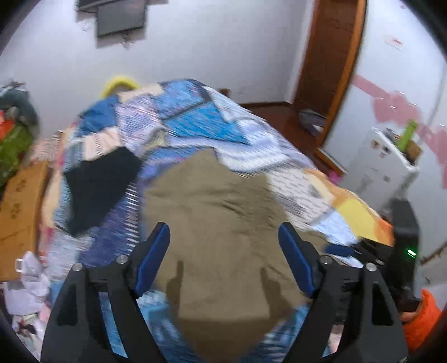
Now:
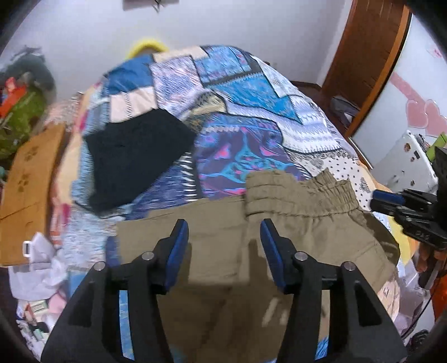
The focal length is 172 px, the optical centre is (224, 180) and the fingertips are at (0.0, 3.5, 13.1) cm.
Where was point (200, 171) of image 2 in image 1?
[141, 196]
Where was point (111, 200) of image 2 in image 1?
[83, 223]
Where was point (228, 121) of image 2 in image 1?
[166, 154]
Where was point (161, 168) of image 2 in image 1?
[118, 195]
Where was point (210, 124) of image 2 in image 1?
[150, 157]
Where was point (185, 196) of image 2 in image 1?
[131, 217]
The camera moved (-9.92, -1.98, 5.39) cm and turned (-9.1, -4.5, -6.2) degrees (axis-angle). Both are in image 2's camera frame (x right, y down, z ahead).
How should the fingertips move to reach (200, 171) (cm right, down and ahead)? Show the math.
In image 1: (141, 196)
Lens distortion: too large to triangulate
Depth by eye ≈ 26.1 cm
Right of the camera = (x − centre x) × depth / focal length = (200 − 224) × 26.1 / 172 = -3.6 cm
Down from the camera = (y − centre y) × depth / focal length = (171 − 180) × 26.1 / 172 = -1.4 cm
From the fingertips = (right, down, depth) − fingertips = (-3.6, -1.4, 26.1) − (0.0, 3.5, 13.1) = (-3.6, -4.9, 13.0) cm
Between the fingers? no
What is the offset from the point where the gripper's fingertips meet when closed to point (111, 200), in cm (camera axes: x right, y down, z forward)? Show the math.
In image 1: (83, 223)
Lens distortion: too large to triangulate
Depth by eye ≈ 27.1 cm
Right of the camera ≈ -21.3 cm
Down from the camera ≈ 3.8 cm
From the fingertips = (right, down, depth) − fingertips = (-21.3, 3.8, 27.1) − (0.0, 3.5, 13.1) = (-21.3, 0.3, 14.0) cm
Between the fingers? no
